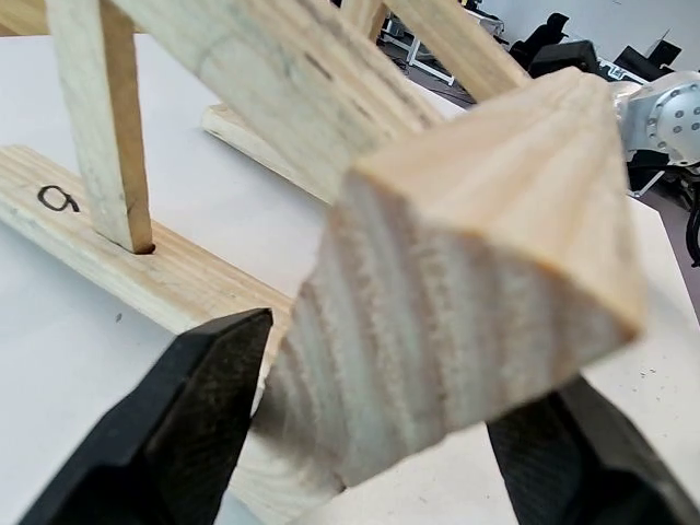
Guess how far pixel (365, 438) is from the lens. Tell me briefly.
About 67mm.
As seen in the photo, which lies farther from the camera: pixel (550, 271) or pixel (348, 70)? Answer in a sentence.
That would be pixel (348, 70).
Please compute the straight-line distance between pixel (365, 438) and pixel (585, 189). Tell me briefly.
Looks like 64mm.
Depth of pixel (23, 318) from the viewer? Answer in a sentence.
It's roughly 144mm from the lens.
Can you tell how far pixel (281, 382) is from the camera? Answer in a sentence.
The camera is 74mm from pixel (281, 382).
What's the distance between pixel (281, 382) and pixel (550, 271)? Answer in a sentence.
It's about 57mm.
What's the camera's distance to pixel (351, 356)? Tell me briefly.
About 62mm.
